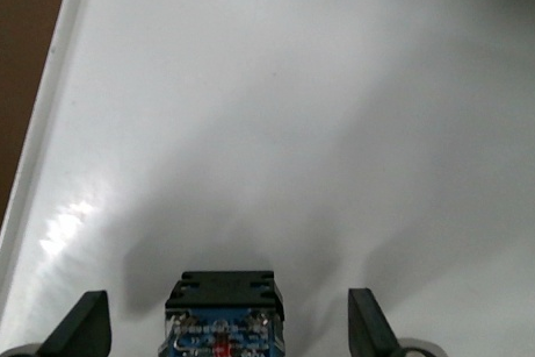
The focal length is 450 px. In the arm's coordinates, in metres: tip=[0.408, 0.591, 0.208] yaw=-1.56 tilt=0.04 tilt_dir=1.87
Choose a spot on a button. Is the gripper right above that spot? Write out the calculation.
Button: pixel (223, 344)
Where the gripper would land: (228, 300)
Error right in the picture: about 0.001 m
Error up in the picture: about -0.002 m
Picture right, in the arm's axes = (cos(yaw), sin(yaw)) = (cos(-1.56), sin(-1.56)) = (0.011, -1.000)
Picture up, in the arm's axes = (-sin(yaw), cos(yaw)) = (1.000, 0.011)
Move = error right * picture right + error up * picture up = 0.001 * (0.011, -1.000) + (-0.002) * (1.000, 0.011) = (-0.002, -0.001) m
New position = tip + move = (0.408, 0.591) + (-0.002, -0.001) = (0.406, 0.590) m
Length of the move = sqrt((-0.002)^2 + (-0.001)^2) = 0.002 m
Lined up (within 0.02 m)? 0.002 < 0.02, so yes
